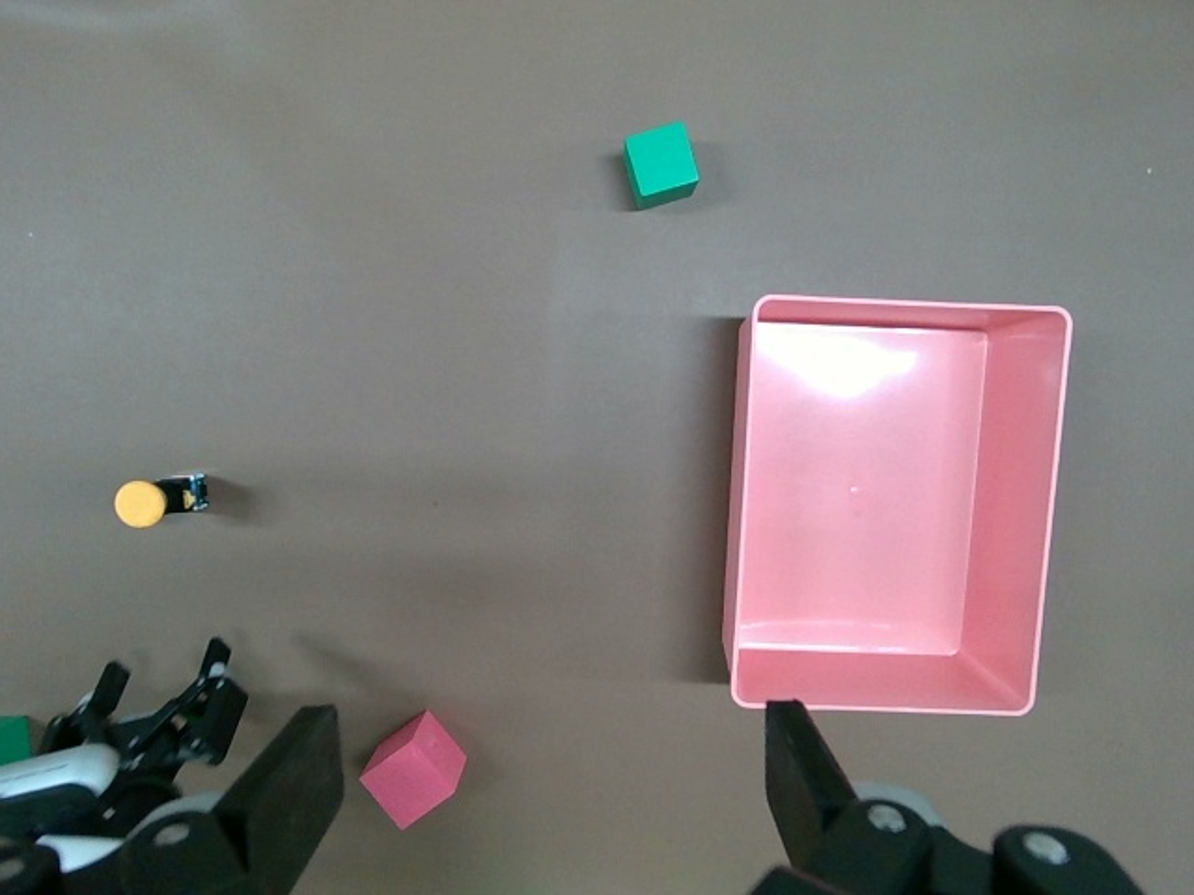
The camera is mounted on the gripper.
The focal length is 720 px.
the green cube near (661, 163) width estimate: 0.05 m
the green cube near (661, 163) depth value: 0.57 m
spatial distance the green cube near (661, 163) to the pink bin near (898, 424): 0.31 m
